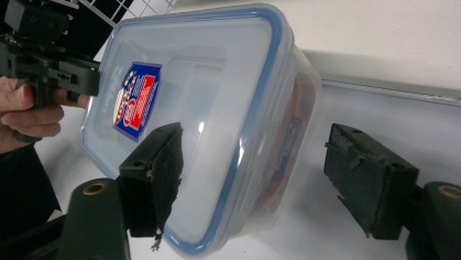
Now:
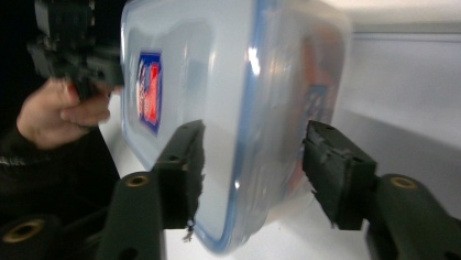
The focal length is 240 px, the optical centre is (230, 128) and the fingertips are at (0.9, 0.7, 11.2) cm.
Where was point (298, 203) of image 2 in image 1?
[263, 222]
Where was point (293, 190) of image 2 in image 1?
[263, 207]
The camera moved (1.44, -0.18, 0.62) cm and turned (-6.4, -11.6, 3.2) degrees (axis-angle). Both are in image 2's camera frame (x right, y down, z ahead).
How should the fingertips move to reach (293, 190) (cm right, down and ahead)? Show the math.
Same point in image 1: (263, 207)
Lens distortion: small
Corrected for the turn = (263, 207) rotated by (6.4, 11.6, -3.2) degrees = (317, 178)
Parallax in x = 317 - 293 = 24 px
Pixels from centre = 317 - 230 = 87 px
Depth = (focal length * move right - pixels from centre * move ahead) / parallax = (240 * 1.44 - 87 * 0.62) / 24 = (345.6 - 53.94) / 24 = 291.66 / 24 = 12.2 cm
Right of the camera = (x - centre x) * depth / focal length = (293 - 230) * 12.2 / 240 = 3.2 cm
Down from the camera = (y - centre y) * depth / focal length = (190 - 128) * 12.2 / 240 = 3.2 cm
From the fingertips = (right, down, depth) - fingertips = (3.2, 3.2, 12.2) - (0.9, 0.7, 11.2) = (2.3, 2.5, 1.0) cm
Between the fingers? no
